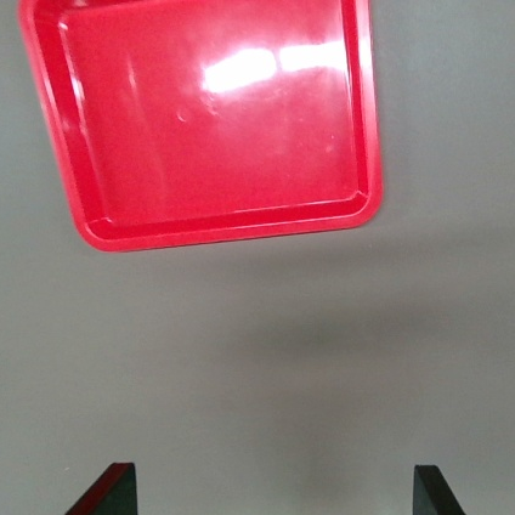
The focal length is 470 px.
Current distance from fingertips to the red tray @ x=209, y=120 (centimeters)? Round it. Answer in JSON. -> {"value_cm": 42}
